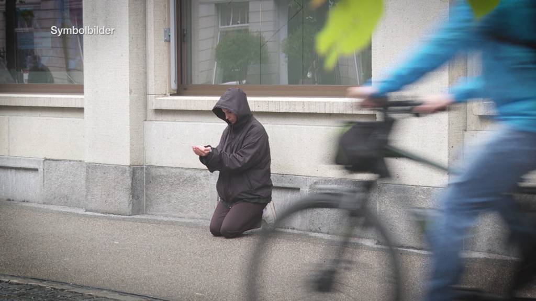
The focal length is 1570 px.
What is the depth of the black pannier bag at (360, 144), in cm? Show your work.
Opposite edges: (336, 145), (387, 145)
Physical size ≈ 20.3 cm
Size in pixels = 387 − 336 = 51 px
Distance from the camera = focal length × physical size ÷ size in pixels = 1570 × 20.3 ÷ 51 = 624.9 cm
